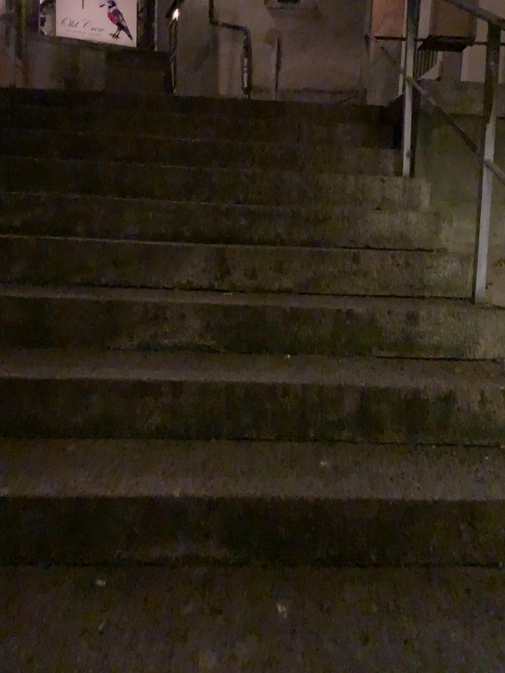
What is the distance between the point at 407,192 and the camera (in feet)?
8.82

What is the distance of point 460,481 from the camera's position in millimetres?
1329

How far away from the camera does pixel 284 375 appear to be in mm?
1543

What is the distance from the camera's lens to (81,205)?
2361 millimetres

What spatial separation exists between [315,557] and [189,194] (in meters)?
1.75

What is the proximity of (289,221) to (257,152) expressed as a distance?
0.77 meters

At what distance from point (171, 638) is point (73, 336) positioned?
3.24 ft

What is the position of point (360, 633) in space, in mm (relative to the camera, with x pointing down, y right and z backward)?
(559, 200, -1024)

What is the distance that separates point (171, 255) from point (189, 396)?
2.63ft

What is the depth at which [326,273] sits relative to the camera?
6.75 ft

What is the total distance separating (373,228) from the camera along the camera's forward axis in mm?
2357

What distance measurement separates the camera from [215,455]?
139 cm

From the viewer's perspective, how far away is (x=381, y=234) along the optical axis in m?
2.32

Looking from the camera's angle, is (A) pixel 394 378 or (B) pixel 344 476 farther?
(A) pixel 394 378

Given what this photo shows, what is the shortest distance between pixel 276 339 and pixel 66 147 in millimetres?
1771

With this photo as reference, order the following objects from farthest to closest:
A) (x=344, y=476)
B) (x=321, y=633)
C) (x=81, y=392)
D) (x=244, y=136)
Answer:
(x=244, y=136) > (x=81, y=392) > (x=344, y=476) > (x=321, y=633)

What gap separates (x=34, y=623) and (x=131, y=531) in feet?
0.79

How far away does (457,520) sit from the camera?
4.00 feet

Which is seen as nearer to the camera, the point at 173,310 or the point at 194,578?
the point at 194,578

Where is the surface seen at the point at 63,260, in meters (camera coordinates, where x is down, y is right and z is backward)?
(-0.25, -0.68, -2.03)

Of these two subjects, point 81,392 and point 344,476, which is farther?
point 81,392

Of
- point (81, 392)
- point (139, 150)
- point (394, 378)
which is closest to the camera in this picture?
point (81, 392)

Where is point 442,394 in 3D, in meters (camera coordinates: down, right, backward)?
(0.18, 0.53, -1.54)
